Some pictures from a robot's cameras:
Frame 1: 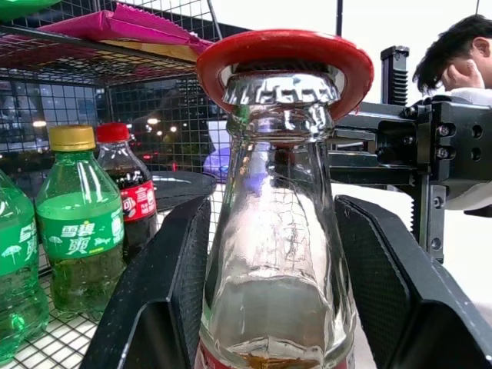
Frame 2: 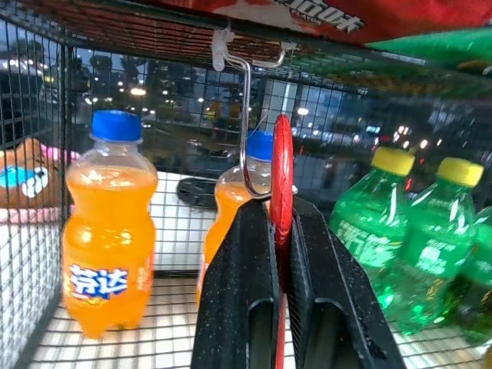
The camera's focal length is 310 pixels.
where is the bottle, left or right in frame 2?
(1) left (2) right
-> 1
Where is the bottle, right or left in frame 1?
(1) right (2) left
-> 2
